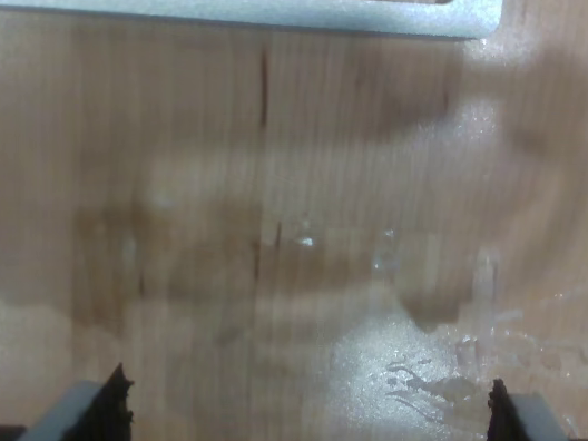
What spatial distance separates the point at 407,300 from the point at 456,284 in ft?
0.039

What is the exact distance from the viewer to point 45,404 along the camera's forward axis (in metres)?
0.162

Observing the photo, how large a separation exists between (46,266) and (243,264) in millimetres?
44

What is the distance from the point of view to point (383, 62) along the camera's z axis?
14.5 centimetres

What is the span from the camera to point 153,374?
0.161 meters

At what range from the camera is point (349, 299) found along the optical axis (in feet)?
0.517

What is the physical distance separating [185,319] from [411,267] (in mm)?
54

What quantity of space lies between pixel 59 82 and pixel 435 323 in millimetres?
100

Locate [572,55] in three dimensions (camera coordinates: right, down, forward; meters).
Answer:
(0.060, -0.035, 0.146)

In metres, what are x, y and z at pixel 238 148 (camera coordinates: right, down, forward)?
(-0.012, -0.016, 0.149)

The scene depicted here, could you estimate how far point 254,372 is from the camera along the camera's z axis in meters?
0.161

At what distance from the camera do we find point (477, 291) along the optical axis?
158mm

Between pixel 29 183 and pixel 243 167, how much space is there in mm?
47

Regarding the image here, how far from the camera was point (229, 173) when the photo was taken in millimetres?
150

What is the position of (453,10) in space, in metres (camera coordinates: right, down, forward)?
(0.033, -0.043, 0.140)

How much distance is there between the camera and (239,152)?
14.9 cm

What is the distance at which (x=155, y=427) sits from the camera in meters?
0.164

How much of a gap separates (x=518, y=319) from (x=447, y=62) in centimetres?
6.2
